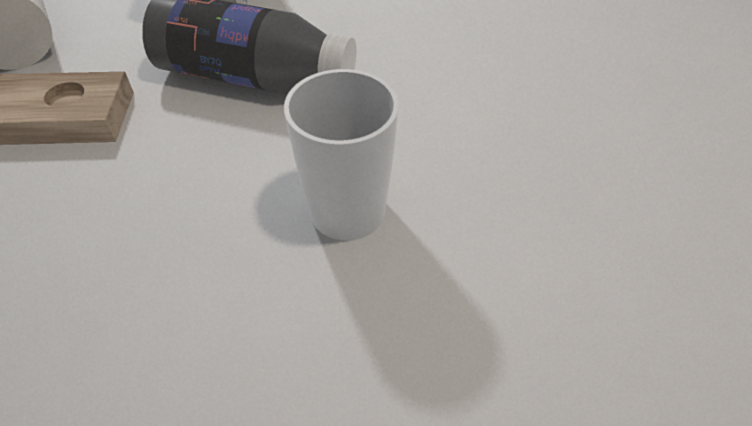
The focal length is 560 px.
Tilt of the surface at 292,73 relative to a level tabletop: 85 degrees
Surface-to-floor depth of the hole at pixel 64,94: 0.6 cm
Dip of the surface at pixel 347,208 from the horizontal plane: 85 degrees
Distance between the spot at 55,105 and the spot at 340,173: 19.4 cm
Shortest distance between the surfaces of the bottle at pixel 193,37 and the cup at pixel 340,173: 5.4 cm
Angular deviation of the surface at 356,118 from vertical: 3 degrees
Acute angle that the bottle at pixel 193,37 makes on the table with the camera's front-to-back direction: 74 degrees
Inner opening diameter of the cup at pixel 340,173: 4.3 cm
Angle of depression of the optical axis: 51 degrees
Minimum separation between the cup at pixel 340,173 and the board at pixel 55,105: 11.9 cm
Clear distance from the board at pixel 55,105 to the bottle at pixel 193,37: 1.5 cm
